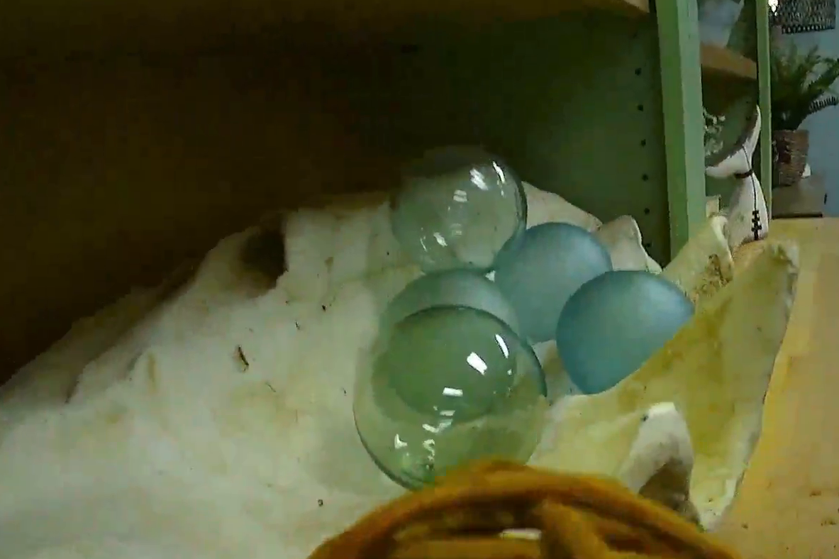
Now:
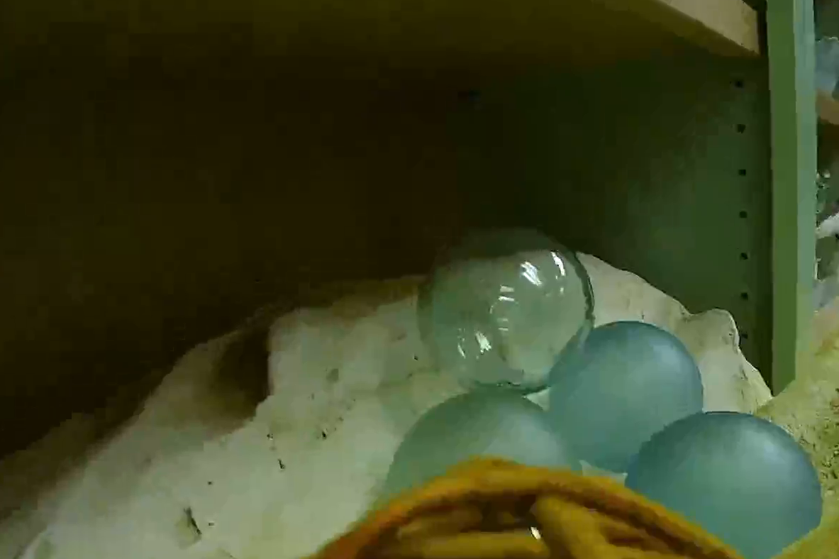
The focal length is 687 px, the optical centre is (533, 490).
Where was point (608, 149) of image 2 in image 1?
[530, 92]
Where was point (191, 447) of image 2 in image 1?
[235, 304]
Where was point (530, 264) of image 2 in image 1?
[477, 173]
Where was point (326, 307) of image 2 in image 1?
[320, 209]
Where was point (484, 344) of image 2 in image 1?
[441, 241]
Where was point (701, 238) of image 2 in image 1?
[609, 163]
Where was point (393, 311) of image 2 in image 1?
[370, 215]
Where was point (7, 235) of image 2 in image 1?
[69, 154]
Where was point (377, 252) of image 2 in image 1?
[341, 181]
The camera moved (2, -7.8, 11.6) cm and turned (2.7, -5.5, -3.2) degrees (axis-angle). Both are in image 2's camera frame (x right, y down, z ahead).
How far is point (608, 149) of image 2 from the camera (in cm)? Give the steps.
Same point in image 1: (530, 92)
Lens distortion: too large to triangulate
Depth by eye ≈ 54.0 cm
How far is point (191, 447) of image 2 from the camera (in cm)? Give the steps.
Same point in image 1: (235, 304)
Lens distortion: too large to triangulate
Depth by eye ≈ 29.2 cm
